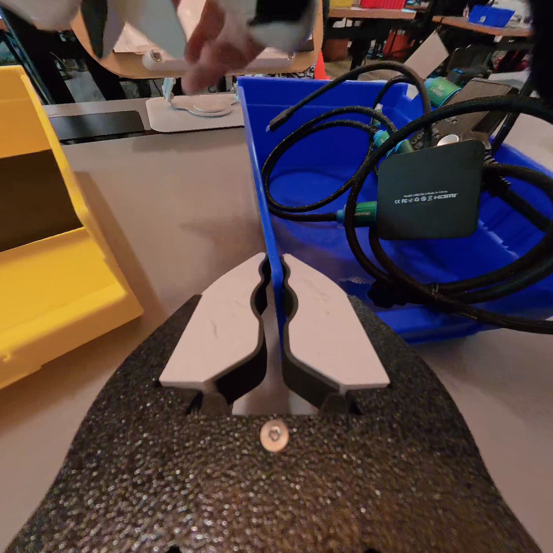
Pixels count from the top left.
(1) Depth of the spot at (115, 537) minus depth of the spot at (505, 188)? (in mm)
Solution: -104 mm.
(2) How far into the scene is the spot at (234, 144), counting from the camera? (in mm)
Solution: 384 mm.
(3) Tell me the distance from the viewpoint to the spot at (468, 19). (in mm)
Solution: 2252 mm.
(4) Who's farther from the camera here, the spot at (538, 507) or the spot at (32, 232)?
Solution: The spot at (32, 232).
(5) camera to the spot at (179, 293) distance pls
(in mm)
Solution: 207 mm.
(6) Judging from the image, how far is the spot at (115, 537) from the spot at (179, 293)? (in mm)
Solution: 183 mm.
